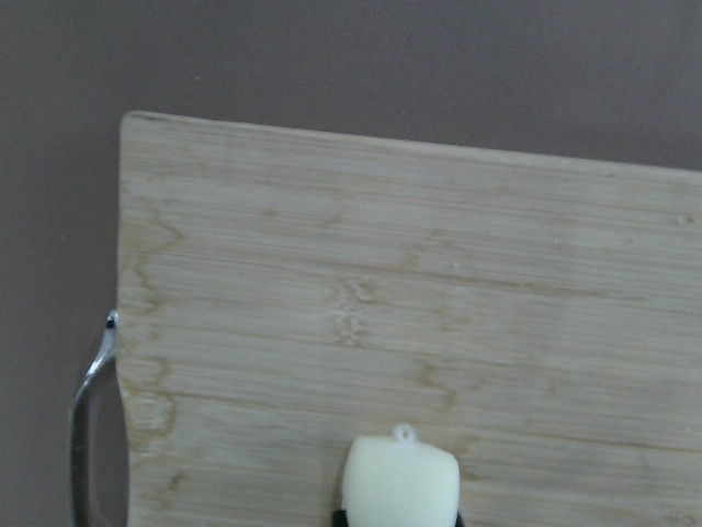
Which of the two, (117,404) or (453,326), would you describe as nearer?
(453,326)

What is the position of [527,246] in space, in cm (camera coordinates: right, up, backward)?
(5.1, 0.5, -14.9)

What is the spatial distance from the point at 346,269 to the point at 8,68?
12.6 cm

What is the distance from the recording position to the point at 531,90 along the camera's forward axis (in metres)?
0.160

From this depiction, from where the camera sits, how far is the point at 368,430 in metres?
0.159

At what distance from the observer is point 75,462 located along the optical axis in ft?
0.595

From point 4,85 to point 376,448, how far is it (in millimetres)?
165

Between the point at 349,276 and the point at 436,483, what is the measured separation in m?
0.066

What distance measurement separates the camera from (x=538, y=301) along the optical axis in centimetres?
15.2

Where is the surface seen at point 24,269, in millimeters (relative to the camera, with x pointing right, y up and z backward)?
(-112, -3, -173)

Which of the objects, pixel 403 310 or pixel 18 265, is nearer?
pixel 403 310

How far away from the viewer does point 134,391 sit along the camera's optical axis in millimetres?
159

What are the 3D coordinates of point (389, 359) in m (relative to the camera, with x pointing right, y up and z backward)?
(0.011, -0.030, -0.155)

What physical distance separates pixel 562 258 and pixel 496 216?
23mm

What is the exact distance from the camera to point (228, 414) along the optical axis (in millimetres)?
159

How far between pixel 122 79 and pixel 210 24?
33 millimetres

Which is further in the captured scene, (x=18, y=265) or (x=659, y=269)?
(x=18, y=265)

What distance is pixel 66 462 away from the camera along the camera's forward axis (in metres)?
0.183

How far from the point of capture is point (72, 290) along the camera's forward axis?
0.173 m

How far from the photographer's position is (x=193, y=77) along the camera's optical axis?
6.33 inches

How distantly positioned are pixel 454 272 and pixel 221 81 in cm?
9.4
